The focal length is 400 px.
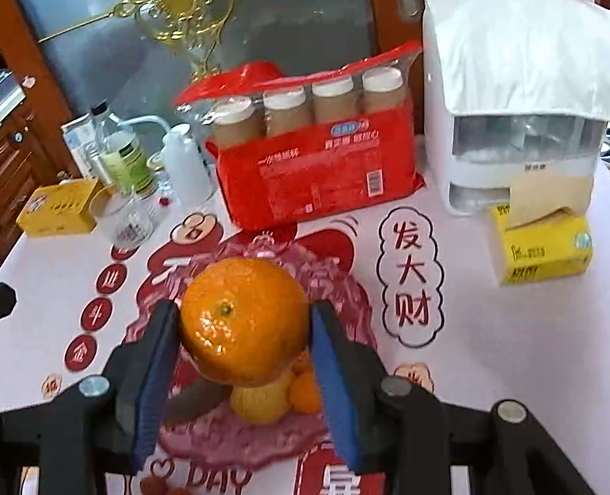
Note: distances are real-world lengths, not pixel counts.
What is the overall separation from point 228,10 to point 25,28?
392mm

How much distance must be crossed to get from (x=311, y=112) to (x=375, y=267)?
218 mm

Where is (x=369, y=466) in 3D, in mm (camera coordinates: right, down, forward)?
(15, 45, 73)

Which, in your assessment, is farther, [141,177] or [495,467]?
[141,177]

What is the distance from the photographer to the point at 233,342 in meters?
0.104

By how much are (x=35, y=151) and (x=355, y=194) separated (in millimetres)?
1608

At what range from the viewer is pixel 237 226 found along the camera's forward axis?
0.603 meters

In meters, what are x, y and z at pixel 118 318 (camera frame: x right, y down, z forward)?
(-0.264, 0.108, 0.527)

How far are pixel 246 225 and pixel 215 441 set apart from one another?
0.320 m

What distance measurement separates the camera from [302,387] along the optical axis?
365 mm

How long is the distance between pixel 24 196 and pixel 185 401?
156.3 cm

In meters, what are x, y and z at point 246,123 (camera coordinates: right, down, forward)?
(-0.072, -0.155, 0.480)

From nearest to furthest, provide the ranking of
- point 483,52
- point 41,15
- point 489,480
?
point 489,480, point 483,52, point 41,15

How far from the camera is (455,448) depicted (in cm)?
7.4

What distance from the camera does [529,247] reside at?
43.7cm

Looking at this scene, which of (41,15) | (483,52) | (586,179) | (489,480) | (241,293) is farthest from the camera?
(41,15)

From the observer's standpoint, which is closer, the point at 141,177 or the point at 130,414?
the point at 130,414

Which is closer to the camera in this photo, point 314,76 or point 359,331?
point 359,331

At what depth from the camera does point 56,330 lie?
0.523m

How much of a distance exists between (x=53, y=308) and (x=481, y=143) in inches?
26.46

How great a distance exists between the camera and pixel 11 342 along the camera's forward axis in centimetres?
51.4

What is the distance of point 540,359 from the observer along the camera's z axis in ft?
1.309

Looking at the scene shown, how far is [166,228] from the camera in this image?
63.3 cm
